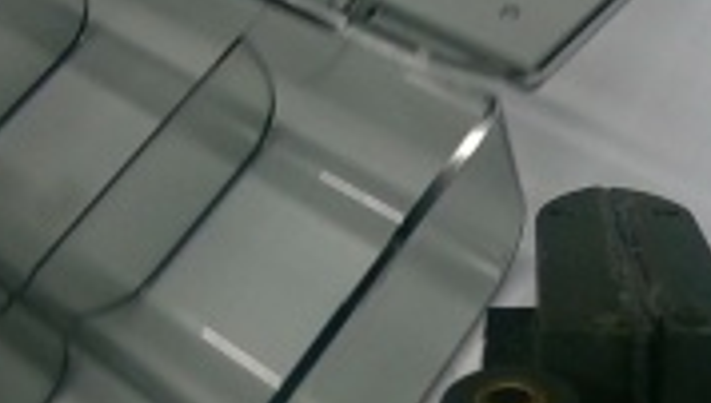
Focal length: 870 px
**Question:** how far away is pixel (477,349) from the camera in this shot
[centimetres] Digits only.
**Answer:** 15

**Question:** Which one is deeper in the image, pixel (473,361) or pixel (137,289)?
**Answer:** pixel (137,289)

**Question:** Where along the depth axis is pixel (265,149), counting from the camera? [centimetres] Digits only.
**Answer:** 19

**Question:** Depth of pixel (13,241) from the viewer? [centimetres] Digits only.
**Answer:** 20

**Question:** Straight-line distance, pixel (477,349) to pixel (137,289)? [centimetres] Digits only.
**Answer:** 7

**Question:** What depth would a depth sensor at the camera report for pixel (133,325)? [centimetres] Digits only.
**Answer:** 18

